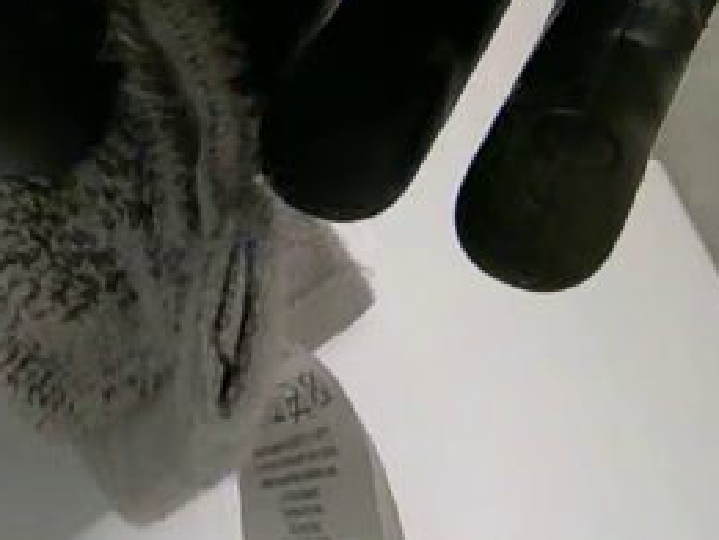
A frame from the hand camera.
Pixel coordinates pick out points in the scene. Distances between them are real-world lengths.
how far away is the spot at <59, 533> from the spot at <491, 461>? Taking depth into account, the spot at <491, 461> and the spot at <59, 533> are 21.9 centimeters apart.
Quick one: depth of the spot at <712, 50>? The scene depth at the spot at <712, 50> is 72.4 centimeters.
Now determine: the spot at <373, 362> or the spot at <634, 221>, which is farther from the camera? Of the spot at <373, 362> and the spot at <634, 221>, the one with the larger depth is the spot at <634, 221>.
